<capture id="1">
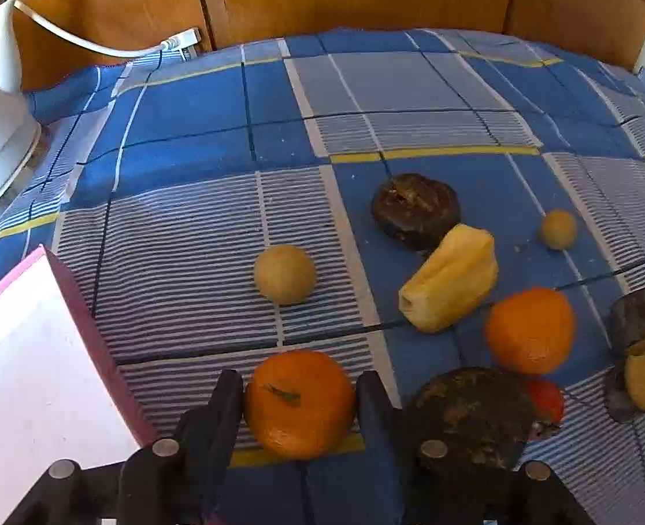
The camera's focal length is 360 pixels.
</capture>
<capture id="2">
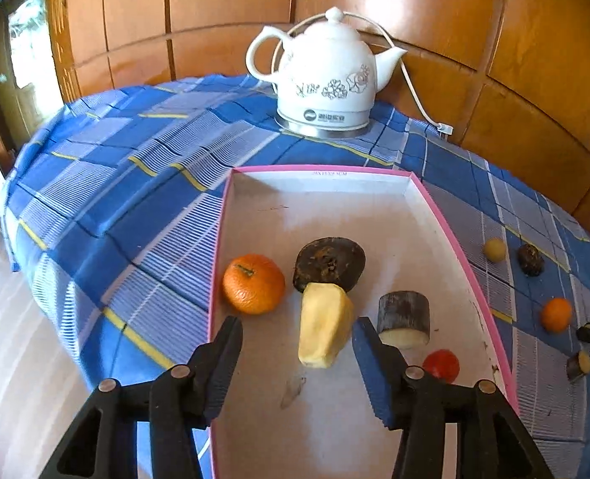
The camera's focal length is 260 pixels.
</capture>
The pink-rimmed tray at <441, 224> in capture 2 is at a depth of 20.4 cm.
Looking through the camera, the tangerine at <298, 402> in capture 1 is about 10.3 cm away.
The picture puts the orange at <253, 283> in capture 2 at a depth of 14.8 cm.
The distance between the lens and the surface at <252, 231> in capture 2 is 21.8 cm.
